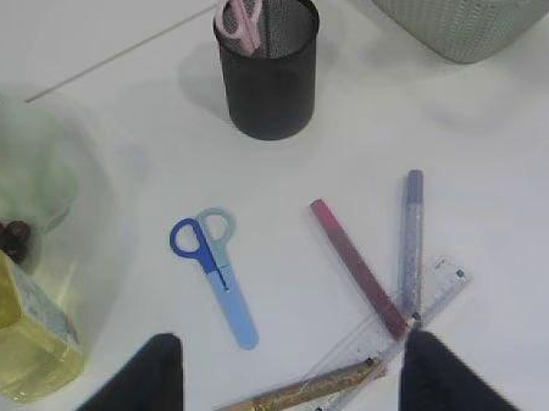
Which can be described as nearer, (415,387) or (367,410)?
(415,387)

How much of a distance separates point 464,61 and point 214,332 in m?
0.341

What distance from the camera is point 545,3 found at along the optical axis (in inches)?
20.96

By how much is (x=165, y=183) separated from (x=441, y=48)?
0.285 m

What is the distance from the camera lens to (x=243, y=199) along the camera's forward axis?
1.663ft

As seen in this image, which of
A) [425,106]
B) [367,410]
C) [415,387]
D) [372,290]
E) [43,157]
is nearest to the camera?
[415,387]

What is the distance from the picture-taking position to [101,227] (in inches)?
19.58

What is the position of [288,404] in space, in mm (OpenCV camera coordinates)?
(10, 138, 416)

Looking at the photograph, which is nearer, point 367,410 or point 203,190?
point 367,410

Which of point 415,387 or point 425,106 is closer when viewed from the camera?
point 415,387

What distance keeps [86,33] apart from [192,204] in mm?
229

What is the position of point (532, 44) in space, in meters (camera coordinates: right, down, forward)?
(0.247, -0.154, 0.580)

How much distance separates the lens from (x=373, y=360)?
427 millimetres

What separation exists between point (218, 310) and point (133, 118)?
20.3cm

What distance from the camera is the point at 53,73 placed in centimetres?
58.0

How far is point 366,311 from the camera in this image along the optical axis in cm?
45.5

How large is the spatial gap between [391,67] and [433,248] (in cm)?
19.0

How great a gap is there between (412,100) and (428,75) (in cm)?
3.5

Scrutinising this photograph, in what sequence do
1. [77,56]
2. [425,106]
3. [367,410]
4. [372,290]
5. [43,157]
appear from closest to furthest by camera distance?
[367,410] < [372,290] < [43,157] < [425,106] < [77,56]

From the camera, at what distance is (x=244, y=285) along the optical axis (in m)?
0.469

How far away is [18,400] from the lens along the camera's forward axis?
1.386 feet

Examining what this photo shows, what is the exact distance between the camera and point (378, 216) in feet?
1.622

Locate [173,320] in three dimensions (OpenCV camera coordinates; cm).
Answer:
(-7.7, 8.7, 45.7)
